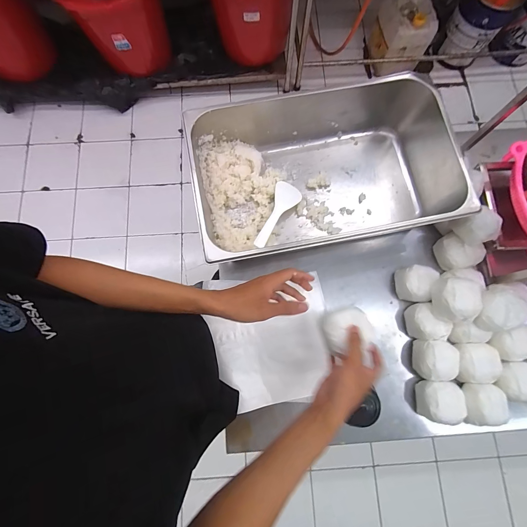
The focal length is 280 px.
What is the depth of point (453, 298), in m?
0.525
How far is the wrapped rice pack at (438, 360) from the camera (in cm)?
57.3
